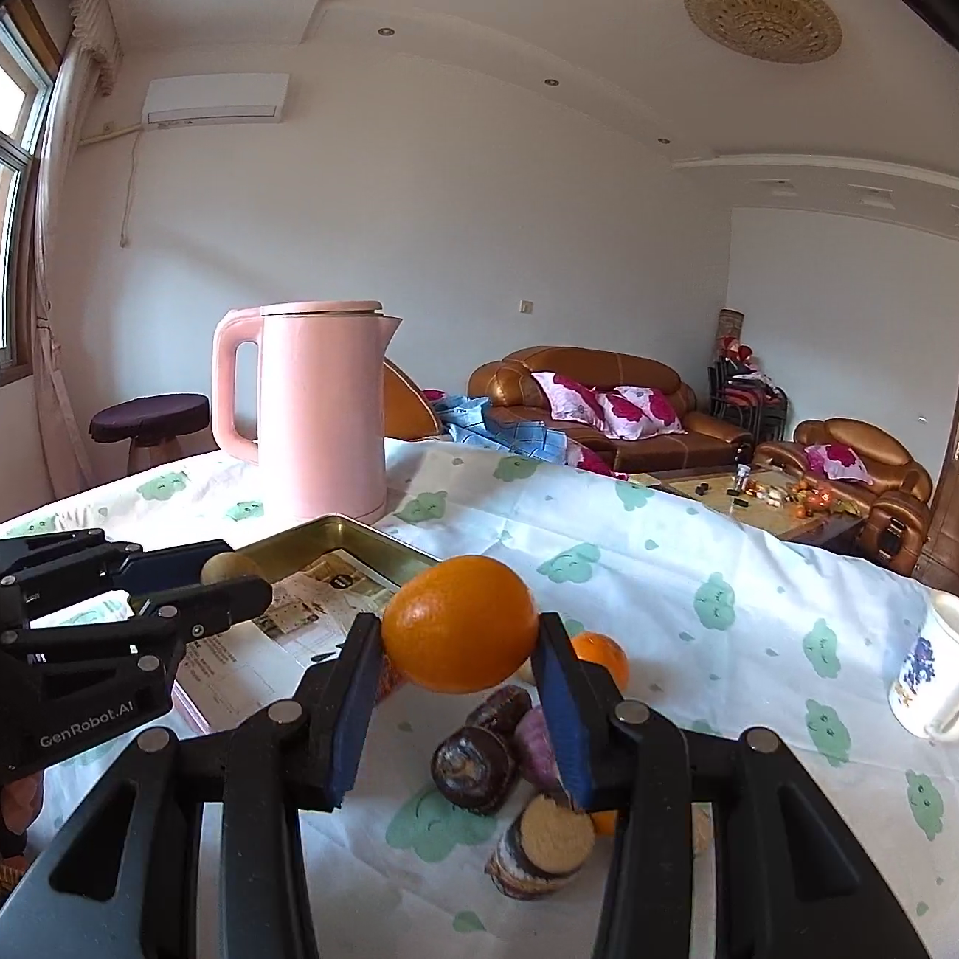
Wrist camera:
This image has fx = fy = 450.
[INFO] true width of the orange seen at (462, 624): 1.5 in
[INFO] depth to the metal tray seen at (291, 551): 14.0 in
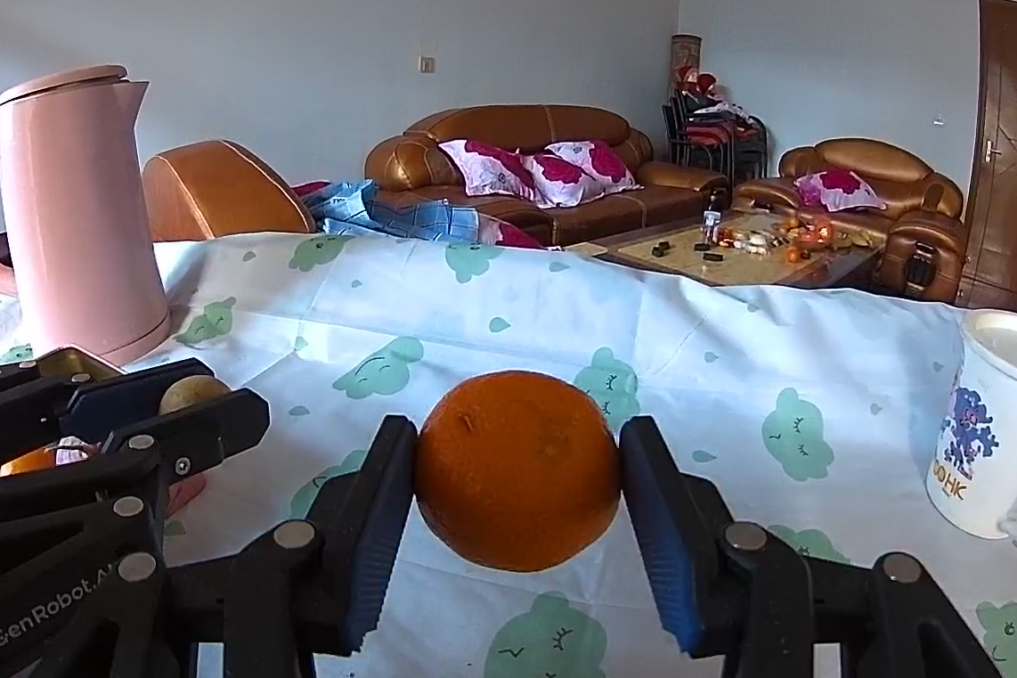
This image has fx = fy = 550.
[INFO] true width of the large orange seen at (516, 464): 1.7 in
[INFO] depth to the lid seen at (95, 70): 11.3 in
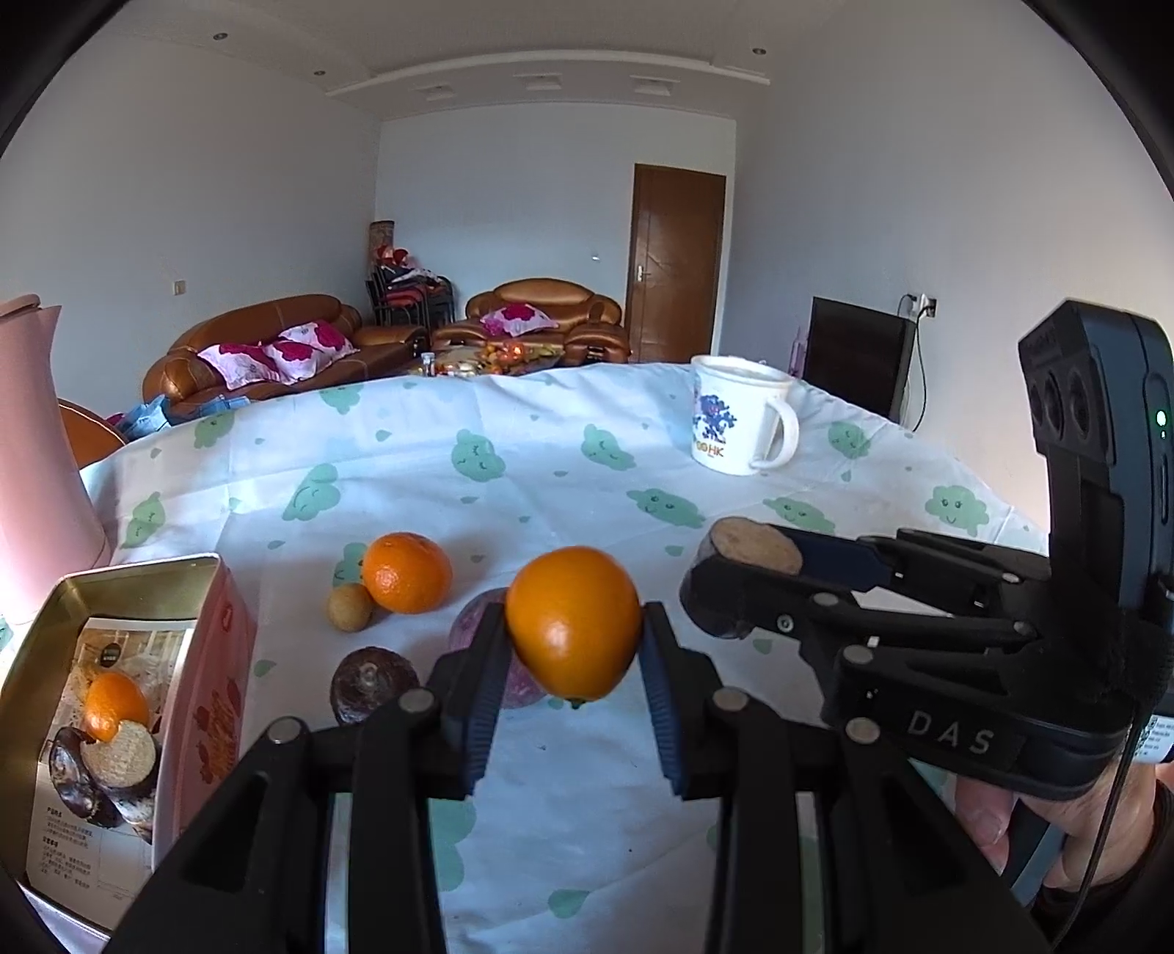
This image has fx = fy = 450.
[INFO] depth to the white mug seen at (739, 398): 14.3 in
